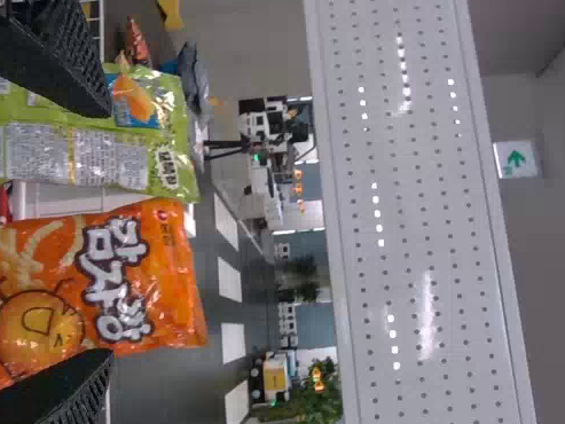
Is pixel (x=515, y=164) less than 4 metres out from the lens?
Yes.
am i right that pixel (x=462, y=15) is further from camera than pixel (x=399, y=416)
Yes.
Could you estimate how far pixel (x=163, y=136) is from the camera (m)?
0.50
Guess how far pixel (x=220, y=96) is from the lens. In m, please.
2.59
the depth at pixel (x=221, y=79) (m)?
2.44
